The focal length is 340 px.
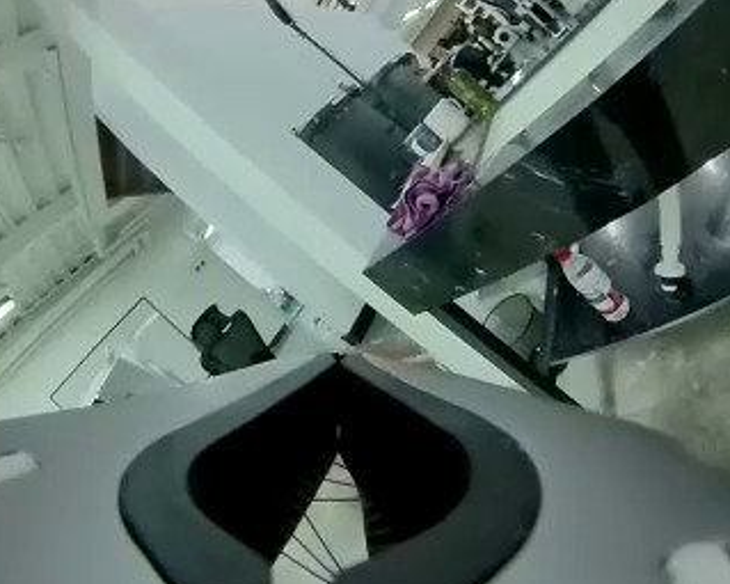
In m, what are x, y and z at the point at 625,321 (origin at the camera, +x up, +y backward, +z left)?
(-0.090, -0.664, -0.546)

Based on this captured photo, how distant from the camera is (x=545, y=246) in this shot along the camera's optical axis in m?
0.457

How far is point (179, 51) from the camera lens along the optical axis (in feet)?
3.390

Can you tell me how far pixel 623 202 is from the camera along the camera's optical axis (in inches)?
14.22

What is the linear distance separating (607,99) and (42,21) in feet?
7.682

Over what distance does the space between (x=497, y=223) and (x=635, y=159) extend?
19.5 cm

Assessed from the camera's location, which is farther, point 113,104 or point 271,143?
point 113,104

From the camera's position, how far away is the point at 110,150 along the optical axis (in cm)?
228.7

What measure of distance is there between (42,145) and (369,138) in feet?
7.847

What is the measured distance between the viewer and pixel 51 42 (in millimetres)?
1079

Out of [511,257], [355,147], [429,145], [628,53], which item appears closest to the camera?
[628,53]

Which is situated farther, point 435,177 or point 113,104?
point 113,104

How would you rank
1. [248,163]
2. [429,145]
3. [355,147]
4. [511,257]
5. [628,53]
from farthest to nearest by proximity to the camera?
[355,147] > [248,163] > [429,145] > [511,257] > [628,53]

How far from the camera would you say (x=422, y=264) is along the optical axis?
60.0 cm

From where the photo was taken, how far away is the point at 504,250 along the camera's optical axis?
19.57 inches

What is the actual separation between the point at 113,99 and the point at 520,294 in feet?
8.062

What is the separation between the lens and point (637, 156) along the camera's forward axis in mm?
315

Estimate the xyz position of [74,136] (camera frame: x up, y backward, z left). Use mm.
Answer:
(937, -1743, 1992)

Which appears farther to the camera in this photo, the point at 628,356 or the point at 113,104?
the point at 113,104

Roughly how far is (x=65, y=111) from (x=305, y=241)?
1864 mm

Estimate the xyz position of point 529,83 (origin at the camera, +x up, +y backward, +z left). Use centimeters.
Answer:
(40.3, -58.6, -34.7)

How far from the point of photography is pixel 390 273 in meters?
0.661

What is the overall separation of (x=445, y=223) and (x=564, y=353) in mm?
505
